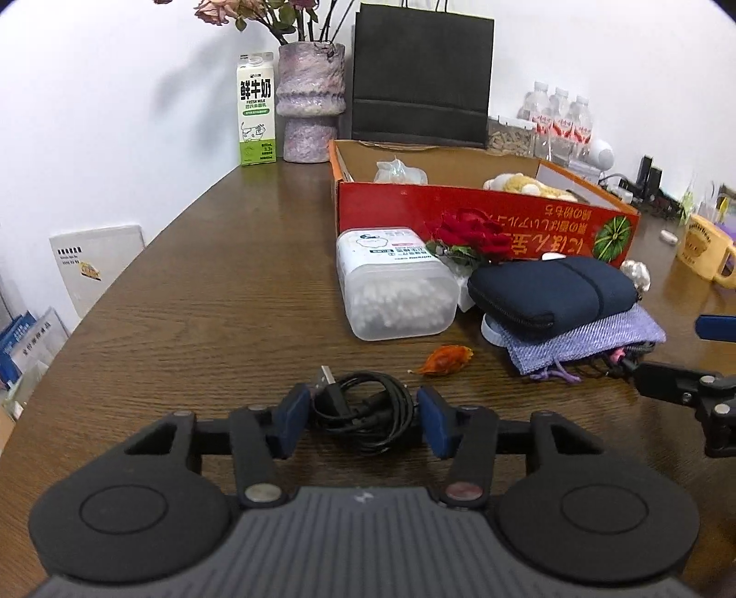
[request] Tell me how far into the scene point (445, 33) sits, measured from the camera. [millimeters] Just the number.
[reply] 458
[request] what's the real distance point (169, 506) to point (402, 479)
[millimeters] Just the number.
[reply] 110
[request] depth of point (402, 479)
[millimeters] Just the number.
[reply] 136
[request] Range to point (144, 369)? [millimeters] Just the number.
[reply] 179
[request] Give me the range from the camera to point (463, 384). [millimeters] Just the number.
[reply] 183
[request] Which sits in front relative to the camera, point (169, 506) or point (140, 316)?
[reply] point (169, 506)
